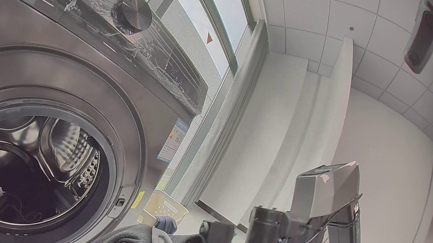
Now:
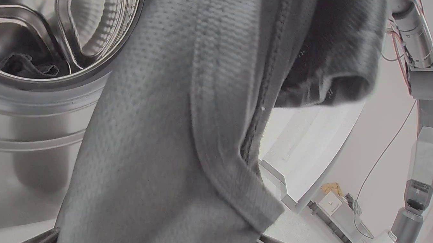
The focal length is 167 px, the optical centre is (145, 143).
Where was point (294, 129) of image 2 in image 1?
[266, 192]
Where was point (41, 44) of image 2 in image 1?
[26, 166]
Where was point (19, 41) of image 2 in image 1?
[8, 163]
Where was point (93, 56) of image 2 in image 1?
[69, 169]
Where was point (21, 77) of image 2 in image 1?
[14, 222]
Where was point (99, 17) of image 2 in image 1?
[75, 139]
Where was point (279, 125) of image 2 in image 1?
[251, 189]
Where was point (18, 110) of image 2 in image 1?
out of view
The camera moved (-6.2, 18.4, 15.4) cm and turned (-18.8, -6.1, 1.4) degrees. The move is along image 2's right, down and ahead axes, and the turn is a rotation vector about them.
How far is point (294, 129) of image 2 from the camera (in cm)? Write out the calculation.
Same point in image 1: (266, 192)
Lens distortion: too large to triangulate
Estimated depth ≈ 178.3 cm
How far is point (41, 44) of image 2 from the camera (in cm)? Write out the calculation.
Same point in image 1: (26, 166)
Lens distortion: too large to triangulate
Estimated depth ≈ 35.7 cm
